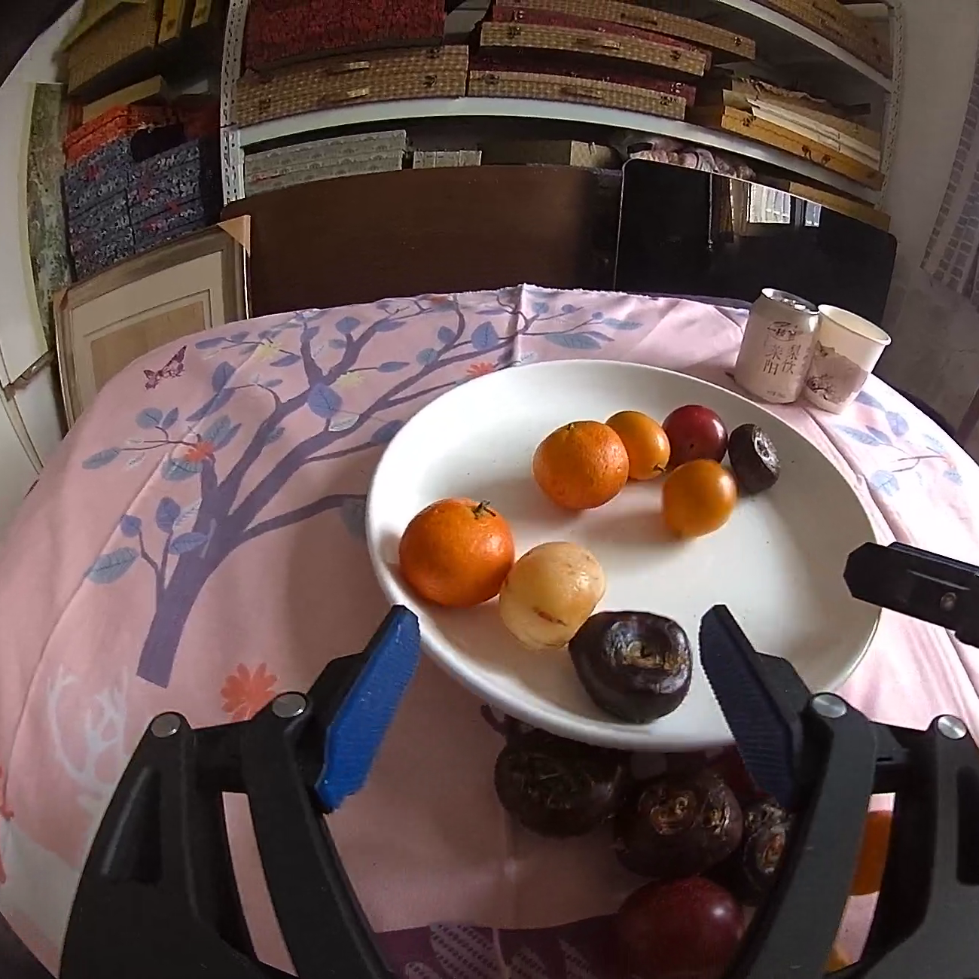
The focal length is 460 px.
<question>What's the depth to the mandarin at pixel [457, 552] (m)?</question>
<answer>0.162 m</answer>
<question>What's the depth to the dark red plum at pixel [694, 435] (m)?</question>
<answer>0.252 m</answer>
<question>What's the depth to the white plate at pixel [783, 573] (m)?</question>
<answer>0.216 m</answer>
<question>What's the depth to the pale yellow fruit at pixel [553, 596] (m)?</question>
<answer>0.152 m</answer>
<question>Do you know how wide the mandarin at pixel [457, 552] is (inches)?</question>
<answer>1.7 in</answer>
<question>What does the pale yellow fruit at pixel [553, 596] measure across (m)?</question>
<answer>0.032 m</answer>
